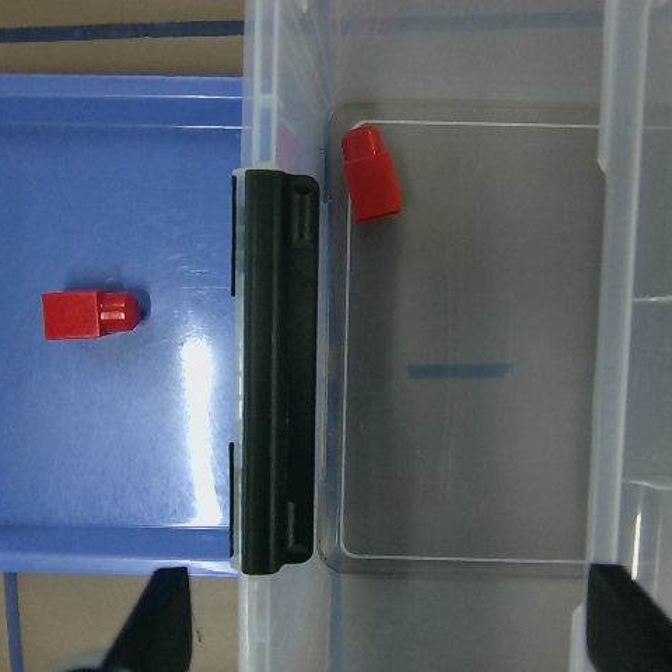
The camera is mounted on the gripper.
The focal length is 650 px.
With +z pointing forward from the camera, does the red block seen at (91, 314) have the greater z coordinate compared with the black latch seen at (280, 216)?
Yes
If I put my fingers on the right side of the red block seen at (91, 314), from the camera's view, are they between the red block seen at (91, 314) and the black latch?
Yes
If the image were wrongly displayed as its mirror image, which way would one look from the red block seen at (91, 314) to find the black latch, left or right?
Left
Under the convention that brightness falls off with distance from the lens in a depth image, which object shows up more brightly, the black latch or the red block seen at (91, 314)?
The black latch
